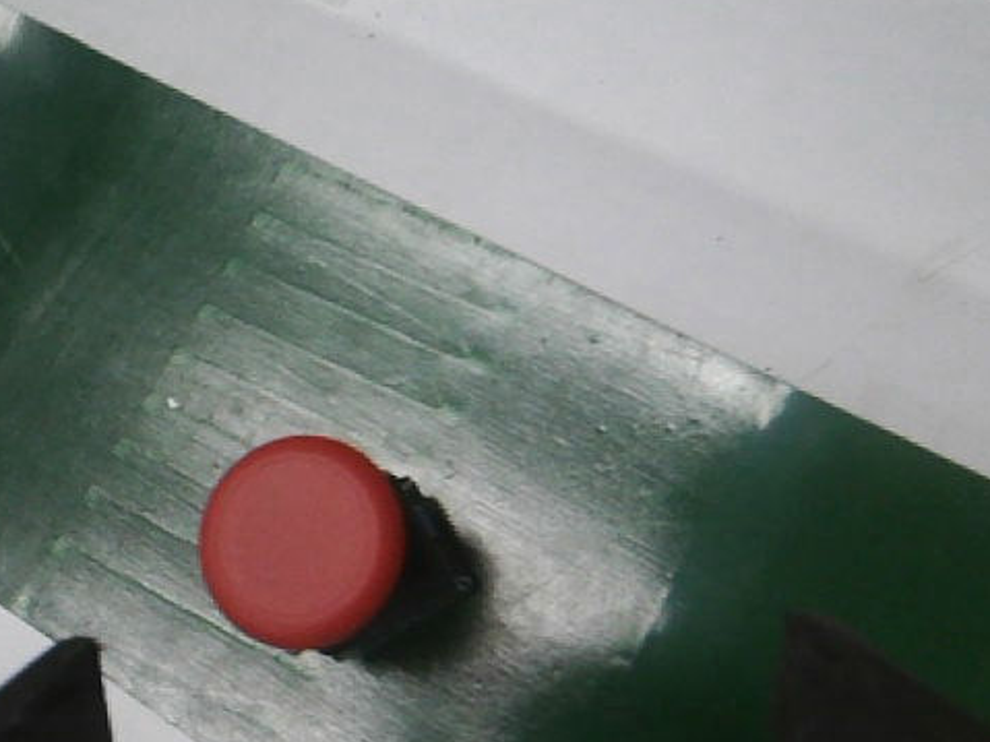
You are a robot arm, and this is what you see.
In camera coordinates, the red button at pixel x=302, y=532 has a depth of 17.3 centimeters.
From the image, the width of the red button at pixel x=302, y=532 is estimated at 3.7 centimeters.
